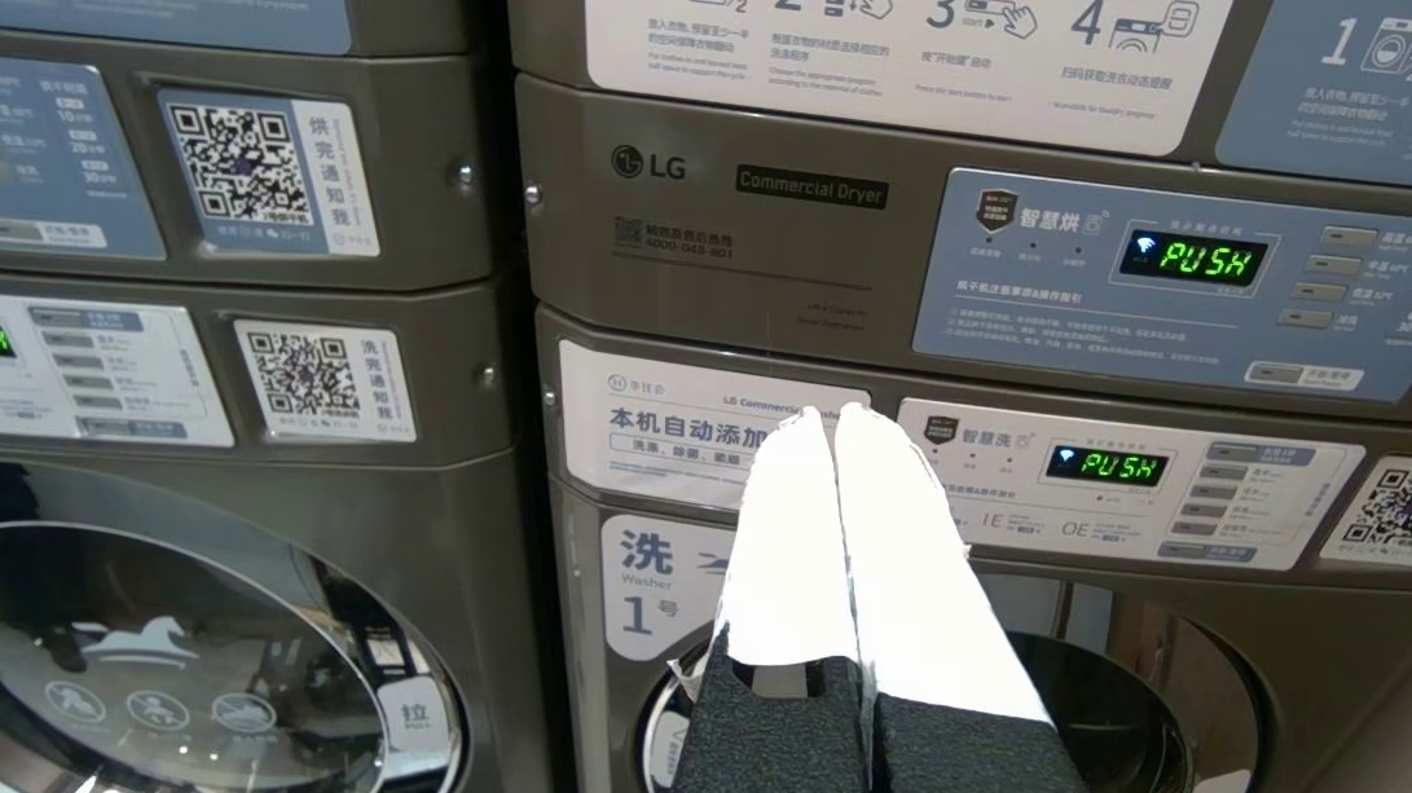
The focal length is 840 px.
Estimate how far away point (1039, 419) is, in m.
0.492
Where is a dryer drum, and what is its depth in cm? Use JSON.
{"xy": [1147, 690], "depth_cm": 65.1}
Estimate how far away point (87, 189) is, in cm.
45.8
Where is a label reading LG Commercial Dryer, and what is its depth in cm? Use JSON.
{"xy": [1077, 73], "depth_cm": 37.9}
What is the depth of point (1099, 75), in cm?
37.9
